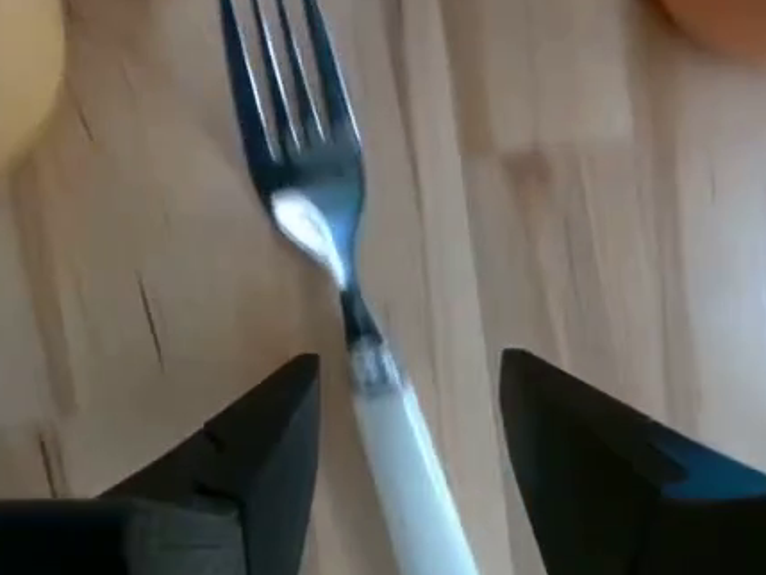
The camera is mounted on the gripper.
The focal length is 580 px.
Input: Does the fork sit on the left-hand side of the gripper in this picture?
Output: yes
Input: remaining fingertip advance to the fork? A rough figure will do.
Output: 0.03 m
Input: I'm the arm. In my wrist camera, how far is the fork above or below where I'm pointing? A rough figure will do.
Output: up: 0.04 m
